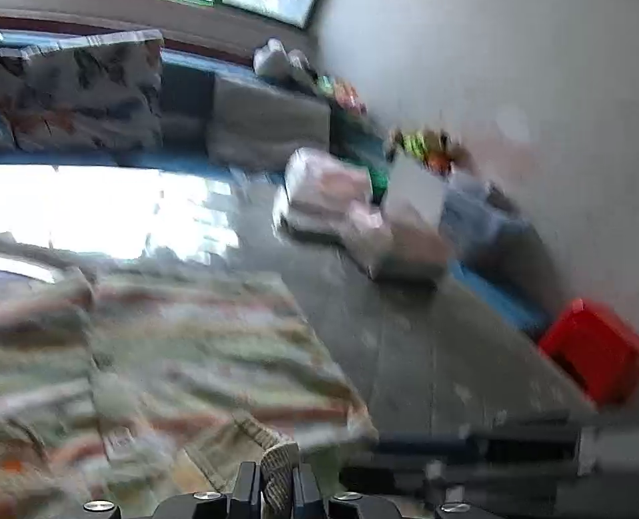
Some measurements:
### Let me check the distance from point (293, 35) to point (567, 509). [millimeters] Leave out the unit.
3326

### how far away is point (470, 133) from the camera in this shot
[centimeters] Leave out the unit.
219.2

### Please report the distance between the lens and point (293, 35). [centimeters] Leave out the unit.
304.4

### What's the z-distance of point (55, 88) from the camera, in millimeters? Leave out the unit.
1614

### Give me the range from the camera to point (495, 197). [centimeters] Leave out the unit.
188.9

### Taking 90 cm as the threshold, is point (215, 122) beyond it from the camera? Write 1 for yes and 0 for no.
1

